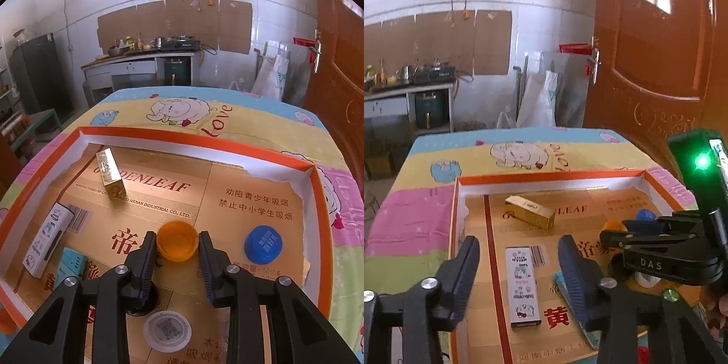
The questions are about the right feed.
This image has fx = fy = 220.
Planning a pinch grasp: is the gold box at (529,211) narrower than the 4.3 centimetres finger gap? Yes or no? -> yes
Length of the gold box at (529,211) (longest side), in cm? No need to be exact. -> I make the gold box at (529,211) about 6 centimetres.
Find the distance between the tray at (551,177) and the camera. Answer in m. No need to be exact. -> The depth is 0.30 metres.
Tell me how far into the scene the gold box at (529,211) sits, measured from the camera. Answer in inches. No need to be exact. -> It's about 10 inches away.
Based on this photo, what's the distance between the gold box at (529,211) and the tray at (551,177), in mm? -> Around 73 millimetres.
